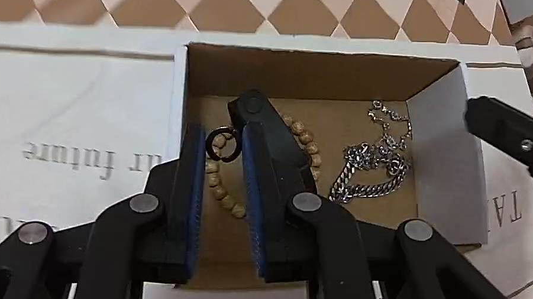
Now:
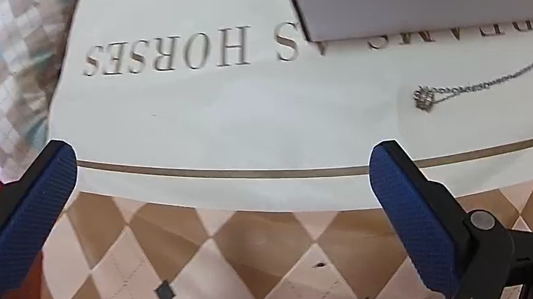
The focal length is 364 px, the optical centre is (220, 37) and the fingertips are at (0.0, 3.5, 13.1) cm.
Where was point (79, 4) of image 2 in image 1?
out of view
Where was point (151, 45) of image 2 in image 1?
out of view
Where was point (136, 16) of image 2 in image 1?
out of view
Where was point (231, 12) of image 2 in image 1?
[87, 211]
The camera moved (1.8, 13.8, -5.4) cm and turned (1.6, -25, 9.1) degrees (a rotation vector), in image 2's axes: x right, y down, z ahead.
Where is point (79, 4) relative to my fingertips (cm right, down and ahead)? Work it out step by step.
Match in image 1: out of view, so can't triangulate
Depth by eye: about 33.3 cm
Right of the camera: about -13.7 cm
Down from the camera: about -3.2 cm
Offset = (right, down, depth) - fingertips = (-13.7, -3.2, 33.3) - (0.0, 3.5, 13.1) = (-13.7, -6.7, 20.2) cm
Between the fingers? no
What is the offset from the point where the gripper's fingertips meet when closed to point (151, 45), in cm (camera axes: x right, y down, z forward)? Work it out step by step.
Match in image 1: out of view, so can't triangulate
Depth by eye: about 27.5 cm
Right of the camera = (x - centre x) * depth / focal length = (151 - 220) * 27.5 / 364 = -5.2 cm
Down from the camera = (y - centre y) * depth / focal length = (45 - 37) * 27.5 / 364 = 0.6 cm
Offset = (right, down, depth) - fingertips = (-5.2, 0.6, 27.5) - (0.0, 3.5, 13.1) = (-5.2, -2.9, 14.4) cm
Between the fingers? no
